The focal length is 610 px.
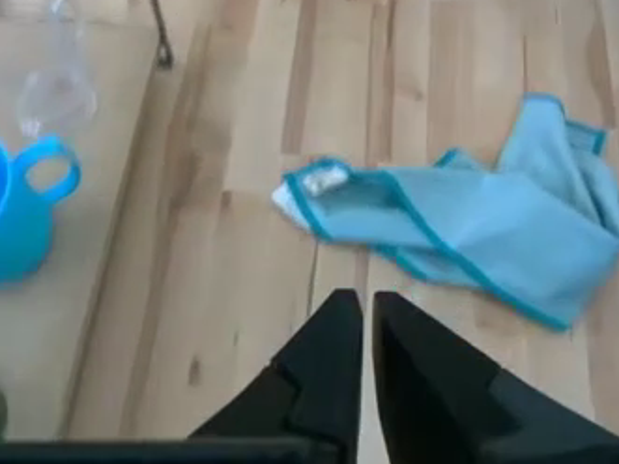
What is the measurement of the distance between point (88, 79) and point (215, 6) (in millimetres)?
182

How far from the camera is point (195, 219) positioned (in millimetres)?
544

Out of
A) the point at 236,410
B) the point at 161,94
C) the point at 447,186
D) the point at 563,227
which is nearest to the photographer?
the point at 236,410

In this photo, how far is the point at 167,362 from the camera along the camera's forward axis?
0.493 meters

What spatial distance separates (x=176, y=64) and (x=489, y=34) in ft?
1.102

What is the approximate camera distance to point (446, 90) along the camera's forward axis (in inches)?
24.19

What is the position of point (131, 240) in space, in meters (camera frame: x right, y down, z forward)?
(-0.157, 0.007, 0.534)

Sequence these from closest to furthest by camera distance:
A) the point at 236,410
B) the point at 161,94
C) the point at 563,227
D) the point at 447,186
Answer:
the point at 236,410 < the point at 563,227 < the point at 447,186 < the point at 161,94

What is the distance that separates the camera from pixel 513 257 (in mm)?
495

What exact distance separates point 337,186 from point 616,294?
0.262m

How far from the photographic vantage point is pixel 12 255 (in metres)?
0.424

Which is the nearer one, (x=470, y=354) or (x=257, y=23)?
(x=470, y=354)

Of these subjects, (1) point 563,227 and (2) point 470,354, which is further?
(1) point 563,227

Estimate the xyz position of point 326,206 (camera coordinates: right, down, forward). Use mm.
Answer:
(15, -23, 538)

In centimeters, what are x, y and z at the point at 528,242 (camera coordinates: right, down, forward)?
(17.7, 0.8, 48.9)

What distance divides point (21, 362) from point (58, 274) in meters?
0.069

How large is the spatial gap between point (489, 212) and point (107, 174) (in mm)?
319

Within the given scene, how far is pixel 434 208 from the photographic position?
1.706ft

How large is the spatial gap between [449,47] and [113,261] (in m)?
0.405

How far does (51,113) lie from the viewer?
524 millimetres

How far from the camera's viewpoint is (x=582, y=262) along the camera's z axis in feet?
1.556

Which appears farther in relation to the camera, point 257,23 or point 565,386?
point 257,23

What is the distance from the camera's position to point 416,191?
1.710 feet
